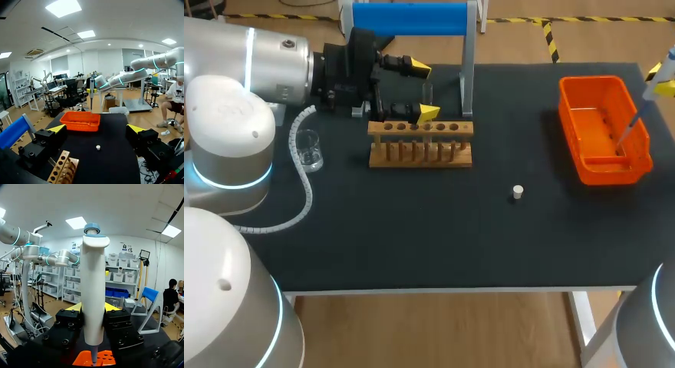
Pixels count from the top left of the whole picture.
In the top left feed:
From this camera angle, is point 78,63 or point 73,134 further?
point 78,63

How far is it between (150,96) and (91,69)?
3.81 meters

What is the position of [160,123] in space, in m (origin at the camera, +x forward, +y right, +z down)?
(1.291, 1.577, 0.709)

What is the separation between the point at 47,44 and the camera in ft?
8.92

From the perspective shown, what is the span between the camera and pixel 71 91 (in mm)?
2128

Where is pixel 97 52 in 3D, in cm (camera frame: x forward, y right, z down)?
(477.4, 35.7, -252.0)

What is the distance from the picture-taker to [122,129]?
51.3cm

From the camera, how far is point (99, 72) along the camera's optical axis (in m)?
5.09

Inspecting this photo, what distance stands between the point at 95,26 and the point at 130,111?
2.81m

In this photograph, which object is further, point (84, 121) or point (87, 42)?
point (87, 42)

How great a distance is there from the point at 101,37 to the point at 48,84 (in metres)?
2.85

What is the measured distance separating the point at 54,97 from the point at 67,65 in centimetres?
331.4

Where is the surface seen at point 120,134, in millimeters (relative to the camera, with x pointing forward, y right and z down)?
(474, 192, 283)

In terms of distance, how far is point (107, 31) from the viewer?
2.34 meters

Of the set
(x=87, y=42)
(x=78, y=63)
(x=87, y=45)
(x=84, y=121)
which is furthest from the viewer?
(x=78, y=63)

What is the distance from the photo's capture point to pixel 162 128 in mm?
1113

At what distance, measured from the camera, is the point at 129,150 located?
1.086 feet

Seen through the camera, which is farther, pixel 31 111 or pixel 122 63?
pixel 122 63

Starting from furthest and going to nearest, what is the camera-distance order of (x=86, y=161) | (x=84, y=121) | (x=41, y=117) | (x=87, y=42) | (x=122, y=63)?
(x=122, y=63) > (x=87, y=42) > (x=41, y=117) > (x=84, y=121) > (x=86, y=161)

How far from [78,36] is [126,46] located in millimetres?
2864

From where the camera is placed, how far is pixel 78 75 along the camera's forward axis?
4.64 metres

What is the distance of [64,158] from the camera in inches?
10.39

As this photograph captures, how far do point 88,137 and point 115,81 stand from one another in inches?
20.09
